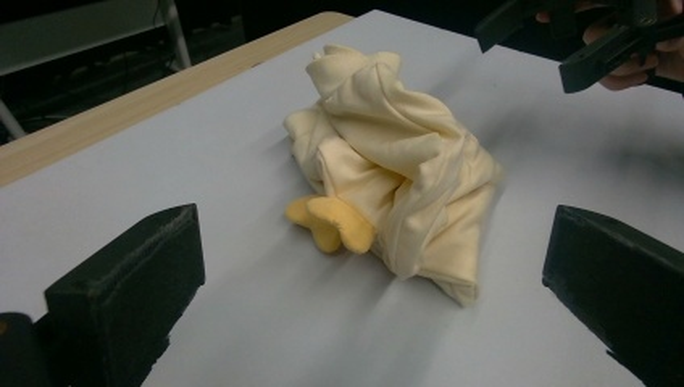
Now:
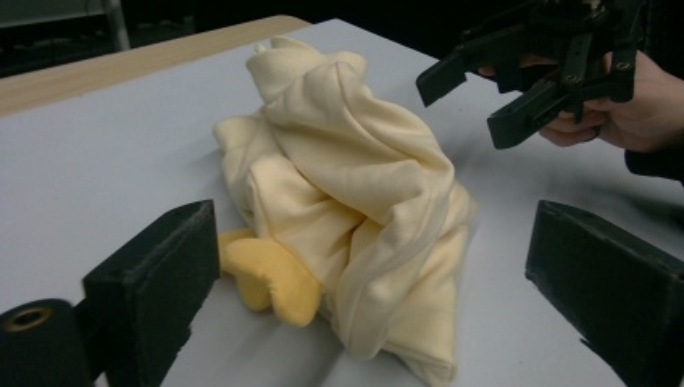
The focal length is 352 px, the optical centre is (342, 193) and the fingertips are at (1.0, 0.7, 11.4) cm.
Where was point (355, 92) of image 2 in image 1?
[391, 86]
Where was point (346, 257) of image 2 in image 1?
[390, 207]
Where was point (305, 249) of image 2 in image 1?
[361, 203]
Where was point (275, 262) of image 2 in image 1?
[341, 211]
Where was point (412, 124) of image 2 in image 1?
[434, 107]
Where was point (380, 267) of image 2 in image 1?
[413, 206]
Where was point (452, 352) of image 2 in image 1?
[475, 275]
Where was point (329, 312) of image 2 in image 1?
[381, 249]
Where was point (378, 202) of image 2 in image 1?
[410, 164]
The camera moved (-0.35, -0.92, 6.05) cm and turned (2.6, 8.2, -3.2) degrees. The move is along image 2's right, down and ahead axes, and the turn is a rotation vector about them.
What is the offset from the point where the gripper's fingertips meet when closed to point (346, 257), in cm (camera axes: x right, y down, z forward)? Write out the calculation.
In image 1: (390, 207)
Lens distortion: small
With the camera's turn undone = (390, 207) rotated by (-2.6, -8.2, 3.2) degrees = (338, 224)
Parallax in y = 224 − 257 = -33 px
Pixels from centre = 224 − 193 = 31 px
Depth = (focal length × move down − pixels from centre × move ahead) / parallax = (352 × (-0.92) − 31 × 6.05) / (-33) = (-323.84 − 187.55) / (-33) = -511.39 / (-33) = 15.5 cm
Right of the camera = (x − centre x) × depth / focal length = (346 − 342) × 15.5 / 352 = 0.2 cm
Down from the camera = (y − centre y) × depth / focal length = (257 − 193) × 15.5 / 352 = 2.8 cm
Offset = (right, down, depth) − fingertips = (0.2, 2.8, 15.5) − (1.0, 0.7, 11.4) = (-0.8, 2.1, 4.1) cm
If I closed now, would that point be between the fingertips? no
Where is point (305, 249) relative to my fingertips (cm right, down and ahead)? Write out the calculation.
In image 1: (361, 203)
Lens distortion: small
With the camera's turn undone = (361, 203) rotated by (-2.6, -8.2, 3.2) degrees = (309, 219)
Parallax in y = 219 − 249 = -30 px
Pixels from centre = 219 − 193 = 26 px
Depth = (focal length × move down − pixels from centre × move ahead) / parallax = (352 × (-0.92) − 26 × 6.05) / (-30) = (-323.84 − 157.3) / (-30) = -481.14 / (-30) = 16.0 cm
Right of the camera = (x − centre x) × depth / focal length = (305 − 342) × 16.0 / 352 = -1.7 cm
Down from the camera = (y − centre y) × depth / focal length = (249 − 193) × 16.0 / 352 = 2.5 cm
Offset = (right, down, depth) − fingertips = (-1.7, 2.5, 16.0) − (1.0, 0.7, 11.4) = (-2.7, 1.8, 4.6) cm
If I closed now, would that point be between the fingertips? no
